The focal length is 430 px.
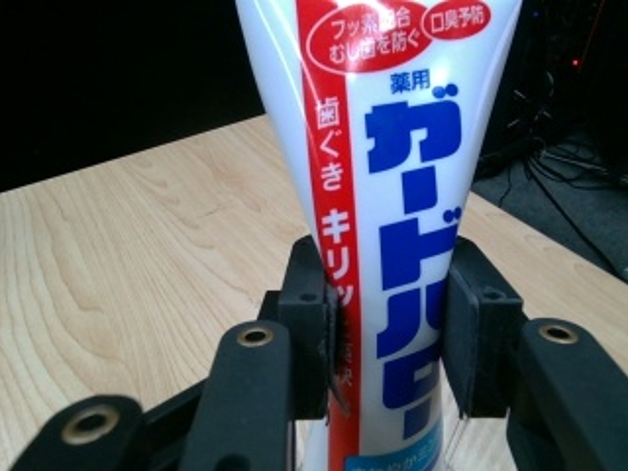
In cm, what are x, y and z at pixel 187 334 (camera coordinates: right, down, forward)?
(-8.9, 7.0, 31.0)

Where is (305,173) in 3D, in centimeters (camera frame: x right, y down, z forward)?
(-0.1, -1.1, 7.5)

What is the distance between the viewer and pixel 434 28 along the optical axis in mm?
66

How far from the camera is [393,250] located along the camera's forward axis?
7.7 cm

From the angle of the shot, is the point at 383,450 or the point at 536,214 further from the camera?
the point at 536,214

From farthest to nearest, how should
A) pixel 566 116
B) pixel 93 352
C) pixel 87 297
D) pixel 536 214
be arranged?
pixel 566 116 > pixel 536 214 > pixel 87 297 > pixel 93 352

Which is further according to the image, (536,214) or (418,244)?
(536,214)

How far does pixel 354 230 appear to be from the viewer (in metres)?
0.076

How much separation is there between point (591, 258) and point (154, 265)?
1313 mm

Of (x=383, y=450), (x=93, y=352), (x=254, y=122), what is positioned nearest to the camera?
(x=383, y=450)

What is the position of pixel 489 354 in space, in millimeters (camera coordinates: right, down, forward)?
(30, 20, 71)

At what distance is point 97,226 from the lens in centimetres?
40.7

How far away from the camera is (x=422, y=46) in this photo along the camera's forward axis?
6.7 cm

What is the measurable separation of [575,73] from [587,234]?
0.714 m

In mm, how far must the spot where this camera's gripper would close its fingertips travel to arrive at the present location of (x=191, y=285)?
262

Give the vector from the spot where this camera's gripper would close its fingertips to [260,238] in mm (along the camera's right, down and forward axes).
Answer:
(-64, -4, 272)

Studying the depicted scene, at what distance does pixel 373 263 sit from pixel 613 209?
168.4 cm

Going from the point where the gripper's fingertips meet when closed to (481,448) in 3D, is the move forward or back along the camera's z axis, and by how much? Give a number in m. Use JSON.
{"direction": "forward", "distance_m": 0.125}

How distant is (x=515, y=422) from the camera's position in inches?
2.71

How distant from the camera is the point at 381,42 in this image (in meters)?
0.066

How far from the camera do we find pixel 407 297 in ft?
0.265

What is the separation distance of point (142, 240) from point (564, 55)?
67.71 inches

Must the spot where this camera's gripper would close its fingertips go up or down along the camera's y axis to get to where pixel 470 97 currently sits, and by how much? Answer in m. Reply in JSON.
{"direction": "up", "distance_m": 0.030}

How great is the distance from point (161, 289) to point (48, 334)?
0.263 feet

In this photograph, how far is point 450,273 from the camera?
0.081 meters

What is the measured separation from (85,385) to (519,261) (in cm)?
33.2

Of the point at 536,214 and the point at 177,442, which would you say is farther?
the point at 536,214
